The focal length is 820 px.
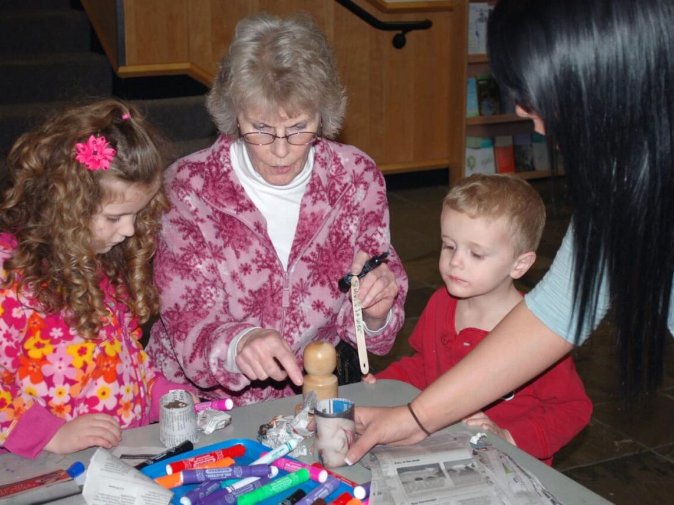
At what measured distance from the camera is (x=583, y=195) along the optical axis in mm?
1231

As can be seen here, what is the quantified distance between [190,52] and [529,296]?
407 centimetres

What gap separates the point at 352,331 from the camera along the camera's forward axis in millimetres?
2033

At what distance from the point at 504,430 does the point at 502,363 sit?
25 cm

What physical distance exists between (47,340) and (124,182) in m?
0.36

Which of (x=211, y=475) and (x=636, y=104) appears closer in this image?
(x=636, y=104)

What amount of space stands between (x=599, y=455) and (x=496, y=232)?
59.1 inches

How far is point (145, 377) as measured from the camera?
6.20 feet

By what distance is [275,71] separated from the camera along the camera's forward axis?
1830mm

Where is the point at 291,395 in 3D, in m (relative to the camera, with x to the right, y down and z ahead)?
(-0.12, 0.36, 2.08)

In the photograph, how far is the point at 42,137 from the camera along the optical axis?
1751 mm

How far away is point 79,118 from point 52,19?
134 inches

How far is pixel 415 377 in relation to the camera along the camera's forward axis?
6.67 ft

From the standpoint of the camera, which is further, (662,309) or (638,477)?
(638,477)

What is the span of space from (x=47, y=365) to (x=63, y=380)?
1.8 inches

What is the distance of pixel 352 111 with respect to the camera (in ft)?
19.5

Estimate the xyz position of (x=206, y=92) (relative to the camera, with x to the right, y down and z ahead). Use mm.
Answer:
(-809, -991, 5058)

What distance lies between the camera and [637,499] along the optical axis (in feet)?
8.94

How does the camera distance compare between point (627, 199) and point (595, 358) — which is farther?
point (595, 358)

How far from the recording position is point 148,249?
1.87m

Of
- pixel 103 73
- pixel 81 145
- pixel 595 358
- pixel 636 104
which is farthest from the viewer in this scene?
pixel 103 73

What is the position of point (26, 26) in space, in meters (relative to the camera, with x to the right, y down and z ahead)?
(-1.78, -1.30, 4.70)

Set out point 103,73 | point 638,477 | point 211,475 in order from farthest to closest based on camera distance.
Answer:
point 103,73 > point 638,477 > point 211,475
